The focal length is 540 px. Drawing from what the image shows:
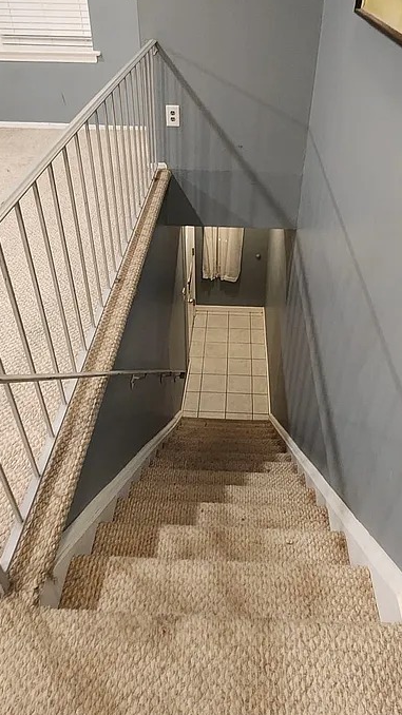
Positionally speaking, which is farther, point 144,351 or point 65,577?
point 144,351

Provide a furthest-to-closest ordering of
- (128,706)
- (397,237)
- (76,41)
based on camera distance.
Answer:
(76,41), (397,237), (128,706)

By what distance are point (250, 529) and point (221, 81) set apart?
2.24 meters

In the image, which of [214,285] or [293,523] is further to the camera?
[214,285]

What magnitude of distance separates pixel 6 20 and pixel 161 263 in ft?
6.70

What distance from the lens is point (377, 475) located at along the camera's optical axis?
5.03 ft

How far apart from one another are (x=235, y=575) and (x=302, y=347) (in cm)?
191

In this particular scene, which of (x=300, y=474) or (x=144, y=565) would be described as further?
(x=300, y=474)

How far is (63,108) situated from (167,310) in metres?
1.66

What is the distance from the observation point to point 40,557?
132cm

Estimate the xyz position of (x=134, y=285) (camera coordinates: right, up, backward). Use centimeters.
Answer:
(-28, 31, -228)

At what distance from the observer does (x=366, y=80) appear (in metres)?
1.65

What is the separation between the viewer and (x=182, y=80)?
9.16 feet

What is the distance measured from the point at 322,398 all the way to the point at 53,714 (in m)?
1.72

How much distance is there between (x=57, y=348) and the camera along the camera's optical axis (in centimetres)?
197

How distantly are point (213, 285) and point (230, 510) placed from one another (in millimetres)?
4679

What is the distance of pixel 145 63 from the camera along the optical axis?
2621 mm

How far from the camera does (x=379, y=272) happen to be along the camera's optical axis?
147 centimetres

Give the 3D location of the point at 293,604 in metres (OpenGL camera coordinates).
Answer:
(0.24, -0.64, -1.42)

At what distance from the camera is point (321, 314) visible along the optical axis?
100 inches

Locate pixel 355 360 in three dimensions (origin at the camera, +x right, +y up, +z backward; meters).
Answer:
(0.52, 0.00, -1.79)

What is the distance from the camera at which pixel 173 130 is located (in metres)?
2.99

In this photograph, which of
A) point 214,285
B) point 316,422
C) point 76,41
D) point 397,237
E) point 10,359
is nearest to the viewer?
point 397,237
